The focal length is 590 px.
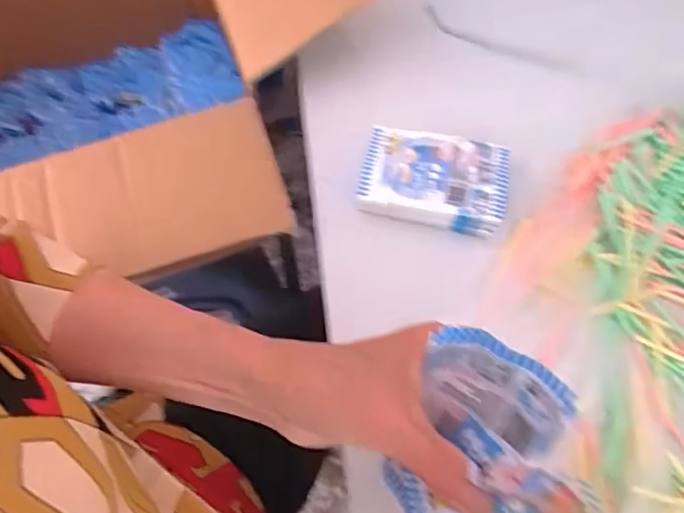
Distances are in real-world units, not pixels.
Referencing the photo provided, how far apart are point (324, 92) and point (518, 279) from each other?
0.226 metres

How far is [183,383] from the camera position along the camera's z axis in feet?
1.006

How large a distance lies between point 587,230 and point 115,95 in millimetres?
555

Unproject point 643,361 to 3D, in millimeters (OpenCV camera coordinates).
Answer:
(204, 71, 385)

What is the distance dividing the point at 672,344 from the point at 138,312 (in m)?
0.342

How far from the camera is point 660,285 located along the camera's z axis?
40.4cm

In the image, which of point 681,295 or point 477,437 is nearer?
point 477,437

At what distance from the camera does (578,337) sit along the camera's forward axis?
1.297 ft

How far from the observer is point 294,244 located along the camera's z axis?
45.66 inches

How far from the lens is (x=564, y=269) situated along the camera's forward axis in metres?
0.414

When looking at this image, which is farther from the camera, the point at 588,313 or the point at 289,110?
the point at 289,110

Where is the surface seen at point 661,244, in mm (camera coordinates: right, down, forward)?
(225, -9, 405)

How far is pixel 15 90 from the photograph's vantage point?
688 mm

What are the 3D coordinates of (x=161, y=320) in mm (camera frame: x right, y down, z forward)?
(-94, 34, 311)

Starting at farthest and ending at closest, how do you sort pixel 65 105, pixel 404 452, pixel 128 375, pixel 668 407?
pixel 65 105 → pixel 668 407 → pixel 128 375 → pixel 404 452

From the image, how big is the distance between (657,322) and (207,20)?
1.893 ft

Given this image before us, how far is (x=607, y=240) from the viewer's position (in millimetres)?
417

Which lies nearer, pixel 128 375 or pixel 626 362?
pixel 128 375

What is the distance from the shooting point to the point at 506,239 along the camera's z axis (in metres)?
0.429

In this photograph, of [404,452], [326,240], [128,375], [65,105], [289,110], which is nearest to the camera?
[404,452]

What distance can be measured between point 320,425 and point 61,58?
0.661 meters

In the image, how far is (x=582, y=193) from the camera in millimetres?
437

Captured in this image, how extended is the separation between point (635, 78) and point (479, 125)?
0.413 ft
